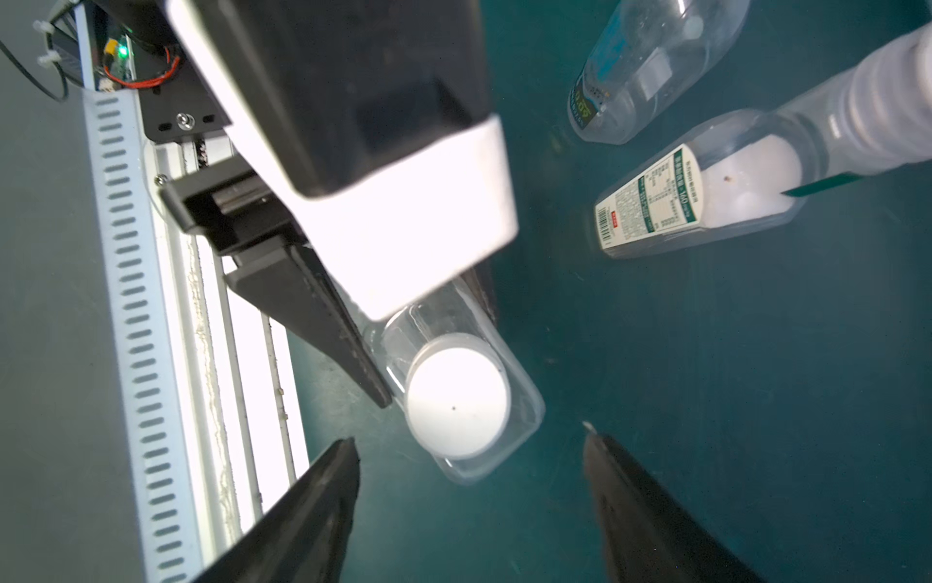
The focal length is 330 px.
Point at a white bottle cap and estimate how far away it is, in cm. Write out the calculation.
Position in the image: (457, 395)
Opposite edges: (405, 396), (510, 396)
Apparent span = 510 - 405 = 105 px
Actual span: about 3.6 cm
Depth = focal length * actual span / apparent span = 330 * 3.6 / 105 = 11.3 cm
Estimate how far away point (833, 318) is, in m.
0.314
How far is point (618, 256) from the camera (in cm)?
28.5
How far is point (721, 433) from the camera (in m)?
0.295
